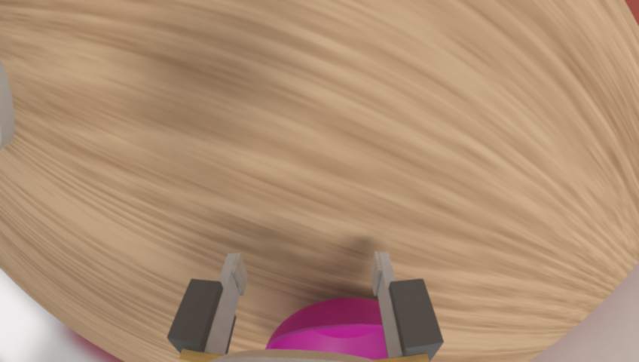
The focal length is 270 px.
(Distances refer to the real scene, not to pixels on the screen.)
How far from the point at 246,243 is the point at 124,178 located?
9.0cm

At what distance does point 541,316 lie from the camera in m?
0.211

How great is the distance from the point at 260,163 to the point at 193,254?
3.59 inches

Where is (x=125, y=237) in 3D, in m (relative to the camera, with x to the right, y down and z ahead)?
(-0.149, 0.043, 0.166)

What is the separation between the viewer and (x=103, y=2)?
0.279ft

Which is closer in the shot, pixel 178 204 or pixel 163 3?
pixel 163 3

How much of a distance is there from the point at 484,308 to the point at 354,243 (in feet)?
0.512

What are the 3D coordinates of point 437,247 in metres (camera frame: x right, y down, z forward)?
(0.073, 0.042, 0.153)

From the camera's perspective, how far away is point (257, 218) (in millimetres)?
147

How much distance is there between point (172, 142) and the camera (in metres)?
0.125

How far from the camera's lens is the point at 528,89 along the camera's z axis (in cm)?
10.0

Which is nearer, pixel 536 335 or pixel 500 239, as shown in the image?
pixel 500 239

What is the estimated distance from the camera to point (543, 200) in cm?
13.2

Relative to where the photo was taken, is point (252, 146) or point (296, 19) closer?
point (296, 19)

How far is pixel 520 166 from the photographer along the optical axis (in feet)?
0.400

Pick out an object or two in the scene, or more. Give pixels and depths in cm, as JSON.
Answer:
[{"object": "bowl", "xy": [334, 337], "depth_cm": 20.6}]

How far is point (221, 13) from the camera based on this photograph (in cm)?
9.4

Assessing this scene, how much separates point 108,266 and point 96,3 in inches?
8.70
